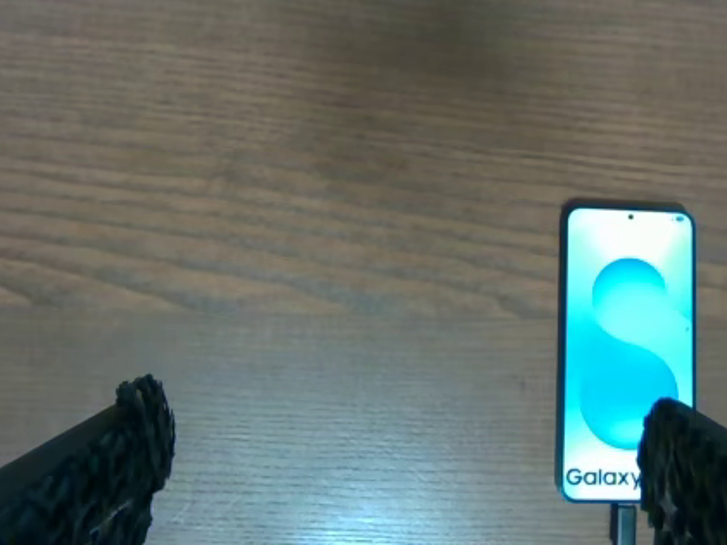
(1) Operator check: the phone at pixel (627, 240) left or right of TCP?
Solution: right
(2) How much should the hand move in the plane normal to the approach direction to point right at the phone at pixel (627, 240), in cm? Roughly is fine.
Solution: 12 centimetres to the right, then 7 centimetres down
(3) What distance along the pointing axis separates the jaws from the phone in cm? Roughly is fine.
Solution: about 20 centimetres
